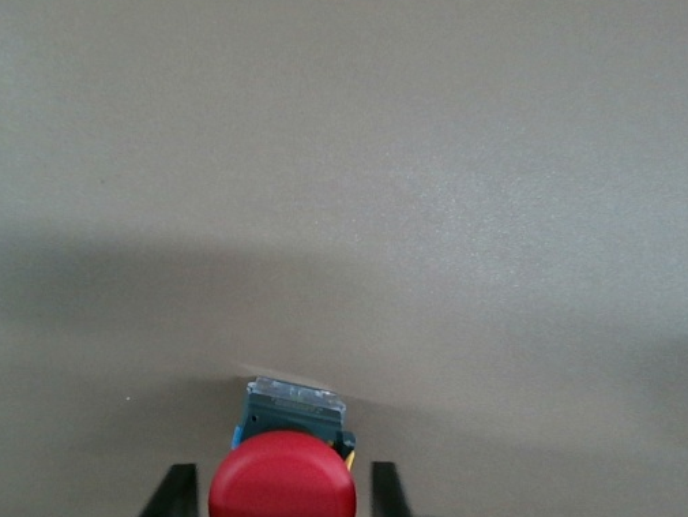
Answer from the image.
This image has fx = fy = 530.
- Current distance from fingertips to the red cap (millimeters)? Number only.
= 31
